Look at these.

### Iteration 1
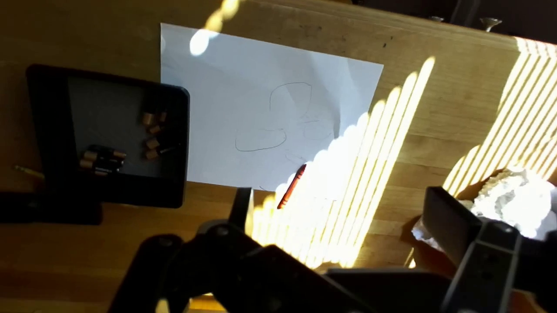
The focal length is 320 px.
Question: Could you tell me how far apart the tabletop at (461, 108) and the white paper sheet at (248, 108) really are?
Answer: about 0.292 m

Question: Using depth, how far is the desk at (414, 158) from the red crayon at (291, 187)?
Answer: about 0.190 m


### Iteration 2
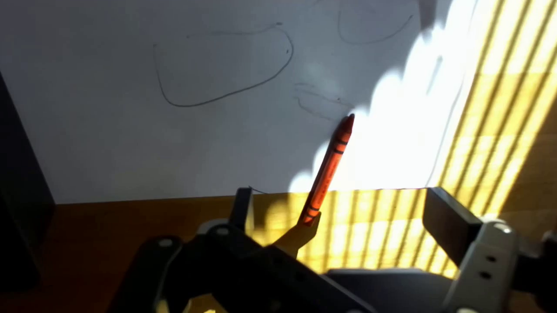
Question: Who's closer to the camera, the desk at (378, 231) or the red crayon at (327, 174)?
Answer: the red crayon

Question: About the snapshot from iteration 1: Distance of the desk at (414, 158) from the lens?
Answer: about 0.479 m


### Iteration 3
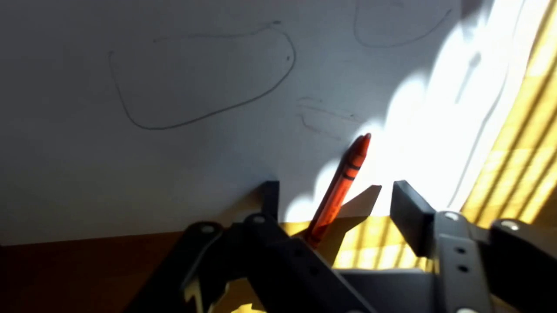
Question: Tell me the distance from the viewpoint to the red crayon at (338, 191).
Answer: about 0.161 m

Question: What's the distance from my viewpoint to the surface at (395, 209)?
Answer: about 0.163 m


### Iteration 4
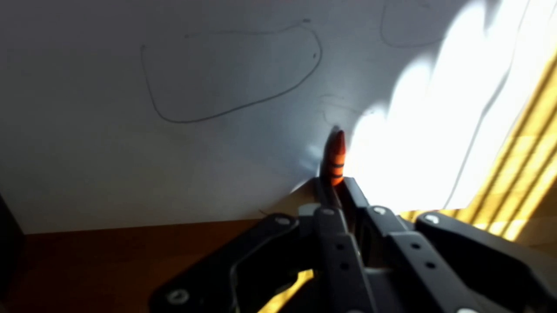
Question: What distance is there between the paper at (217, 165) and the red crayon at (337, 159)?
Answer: about 0.058 m


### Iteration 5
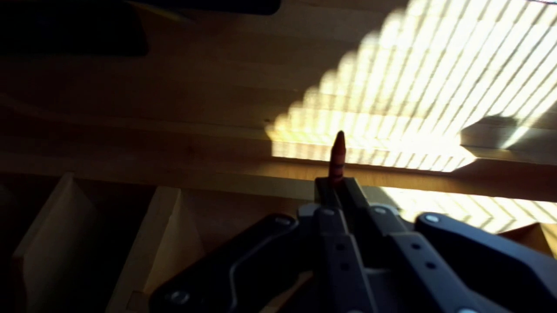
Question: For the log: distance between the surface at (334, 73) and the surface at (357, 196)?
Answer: about 0.214 m

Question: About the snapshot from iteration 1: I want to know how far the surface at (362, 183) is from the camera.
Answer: about 0.496 m

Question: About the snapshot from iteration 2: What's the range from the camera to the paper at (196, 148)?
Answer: about 0.188 m

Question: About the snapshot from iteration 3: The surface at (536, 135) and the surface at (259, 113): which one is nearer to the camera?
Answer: the surface at (259, 113)

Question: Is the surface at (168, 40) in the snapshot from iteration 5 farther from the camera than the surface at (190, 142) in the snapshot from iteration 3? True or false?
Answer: true

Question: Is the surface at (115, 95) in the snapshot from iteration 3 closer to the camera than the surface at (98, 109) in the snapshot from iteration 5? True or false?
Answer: true

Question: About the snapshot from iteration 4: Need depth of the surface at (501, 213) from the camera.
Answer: about 0.209 m

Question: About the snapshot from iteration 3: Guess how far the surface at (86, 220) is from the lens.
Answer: about 0.158 m

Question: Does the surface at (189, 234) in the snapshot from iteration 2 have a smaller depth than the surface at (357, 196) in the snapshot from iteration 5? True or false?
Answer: false

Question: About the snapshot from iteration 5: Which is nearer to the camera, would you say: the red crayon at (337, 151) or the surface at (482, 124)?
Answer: the red crayon at (337, 151)

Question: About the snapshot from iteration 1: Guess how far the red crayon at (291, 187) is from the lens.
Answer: about 0.486 m

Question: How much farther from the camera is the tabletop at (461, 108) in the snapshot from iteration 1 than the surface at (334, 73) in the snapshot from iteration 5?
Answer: 0.112 m

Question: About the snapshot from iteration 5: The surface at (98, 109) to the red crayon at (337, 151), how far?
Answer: about 0.357 m

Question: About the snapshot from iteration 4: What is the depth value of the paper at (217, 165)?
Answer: about 0.154 m

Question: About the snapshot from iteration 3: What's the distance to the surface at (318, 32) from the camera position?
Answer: about 0.121 m

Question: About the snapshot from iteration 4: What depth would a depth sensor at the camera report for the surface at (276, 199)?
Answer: about 0.173 m

